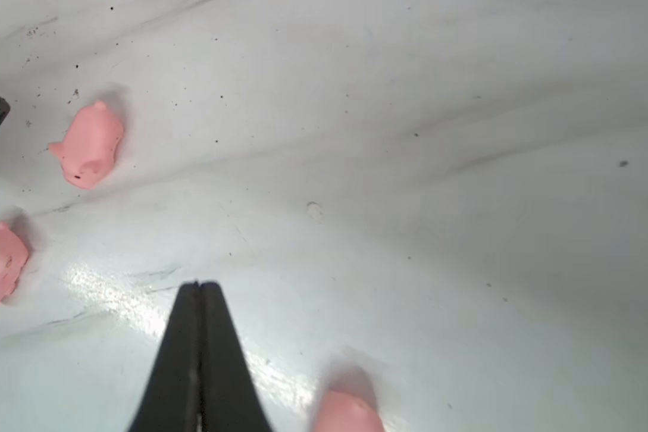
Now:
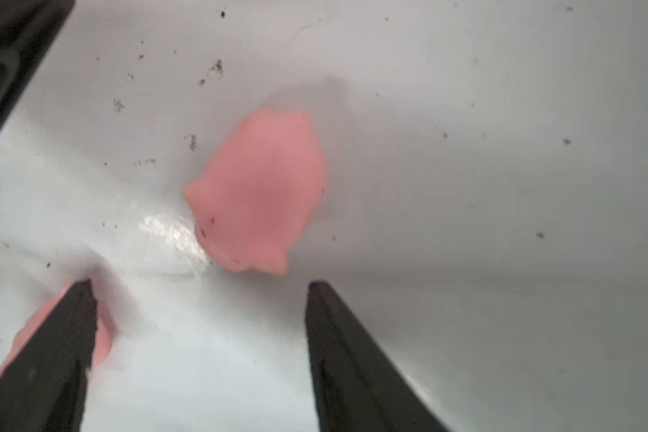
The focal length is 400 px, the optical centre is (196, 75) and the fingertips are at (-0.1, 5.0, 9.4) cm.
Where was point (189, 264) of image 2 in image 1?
[69, 200]
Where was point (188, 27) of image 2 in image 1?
[61, 75]
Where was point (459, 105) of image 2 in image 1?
[180, 89]
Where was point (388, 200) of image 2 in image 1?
[155, 141]
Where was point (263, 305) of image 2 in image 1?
[105, 211]
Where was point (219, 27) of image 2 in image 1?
[75, 72]
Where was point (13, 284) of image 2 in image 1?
out of view
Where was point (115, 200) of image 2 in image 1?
[29, 175]
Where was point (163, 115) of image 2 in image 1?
[51, 123]
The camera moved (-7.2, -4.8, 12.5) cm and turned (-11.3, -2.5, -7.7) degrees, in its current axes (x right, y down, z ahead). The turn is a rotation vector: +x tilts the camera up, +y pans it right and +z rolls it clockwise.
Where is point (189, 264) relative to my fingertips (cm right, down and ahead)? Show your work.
In image 1: (69, 200)
Lens distortion: small
Corrected for the turn = (69, 200) rotated by (11.3, 2.5, 7.7) degrees = (83, 101)
Parallax in y = 101 - 264 = -163 px
Pixels from centre = 101 - 75 = 26 px
Depth = (focal length * move down - pixels from centre * move ahead) / parallax = (400 * (-4.8) - 26 * 12.5) / (-163) = (-1920 - 325) / (-163) = -2245 / (-163) = 13.8 cm
Right of the camera ≈ -0.2 cm
Down from the camera ≈ 6.1 cm
From the fingertips = (right, down, depth) - fingertips = (-0.2, 6.1, 13.8) - (-0.1, 5.0, 9.4) = (-0.1, 1.1, 4.4) cm
Is that point where the fingertips would close? no
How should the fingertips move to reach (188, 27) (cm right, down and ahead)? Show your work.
In image 1: (61, 75)
Lens distortion: small
Corrected for the turn = (61, 75) rotated by (11.3, 2.5, 7.7) degrees = (84, -21)
Parallax in x = 84 - 188 = -104 px
Pixels from centre = 84 - 196 = -112 px
Depth = (focal length * move right - pixels from centre * move ahead) / parallax = (400 * (-7.2) - (-112) * 12.5) / (-104) = (-2880 - (-1400)) / (-104) = -1480 / (-104) = 14.2 cm
Right of the camera = (x - centre x) * depth / focal length = (188 - 196) * 14.2 / 400 = -0.3 cm
Down from the camera = (y - centre y) * depth / focal length = (27 - 75) * 14.2 / 400 = -1.7 cm
From the fingertips = (right, down, depth) - fingertips = (-0.3, -1.7, 14.2) - (-0.1, 5.0, 9.4) = (-0.2, -6.7, 4.8) cm
Is that point where the fingertips would close? no
